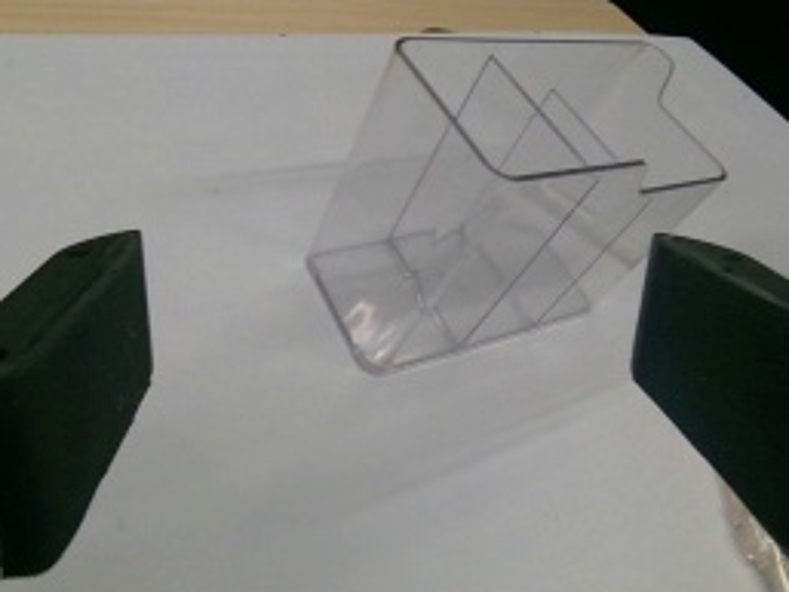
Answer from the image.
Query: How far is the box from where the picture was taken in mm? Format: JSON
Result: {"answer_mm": 179}
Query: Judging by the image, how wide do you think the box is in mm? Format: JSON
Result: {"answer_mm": 145}
